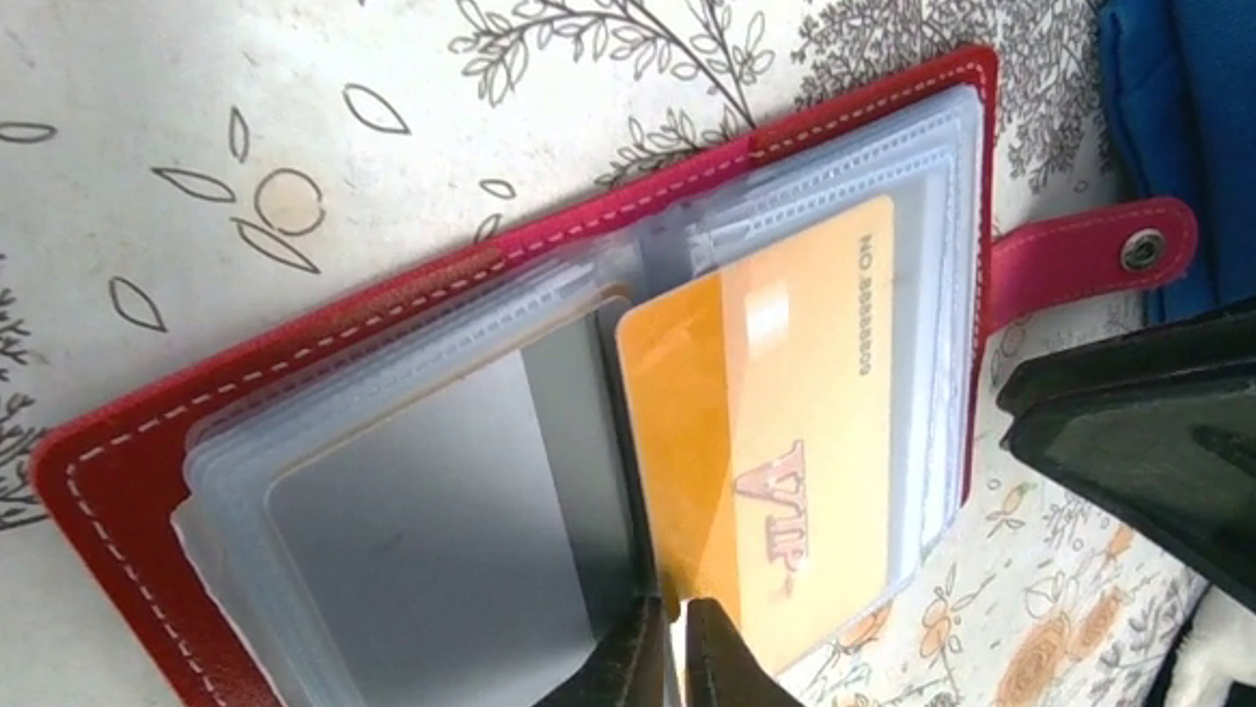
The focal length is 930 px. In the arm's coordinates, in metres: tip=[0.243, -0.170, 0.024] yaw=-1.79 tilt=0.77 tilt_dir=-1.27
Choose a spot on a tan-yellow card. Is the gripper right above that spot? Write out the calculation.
Tan-yellow card: at (772, 449)
Spot straight below the gripper: (619, 563)
Error right in the picture ~ 0.021 m
Error up in the picture ~ 0.021 m
Picture right, in the arm's axes = (cos(yaw), sin(yaw)) = (cos(-1.79), sin(-1.79)) = (-0.217, -0.976)
Picture up, in the arm's axes = (-sin(yaw), cos(yaw)) = (0.976, -0.217)
Move = error right * picture right + error up * picture up = 0.021 * (-0.217, -0.976) + 0.021 * (0.976, -0.217) = (0.016, -0.025) m
Target = tip + move = (0.243, -0.170) + (0.016, -0.025) = (0.259, -0.195) m
Distance to move = sqrt(0.016**2 + (-0.025)**2) = 0.030 m
Lined up (within 0.02 m)? 0.030 >= 0.02, so no
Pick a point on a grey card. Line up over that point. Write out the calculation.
Grey card: at (416, 533)
Spot straight below the gripper: (619, 563)
Error right in the picture ~ -0.039 m
Error up in the picture ~ 0.030 m
Picture right, in the arm's axes = (cos(yaw), sin(yaw)) = (cos(-1.79), sin(-1.79)) = (-0.217, -0.976)
Picture up, in the arm's axes = (-sin(yaw), cos(yaw)) = (0.976, -0.217)
Move = error right * picture right + error up * picture up = -0.039 * (-0.217, -0.976) + 0.030 * (0.976, -0.217) = (0.038, 0.032) m
Target = tip + move = (0.243, -0.170) + (0.038, 0.032) = (0.281, -0.138) m
Distance to move = sqrt(0.038**2 + 0.032**2) = 0.050 m
Lined up before the move (within 0.02 m)? 0.050 >= 0.02, so no
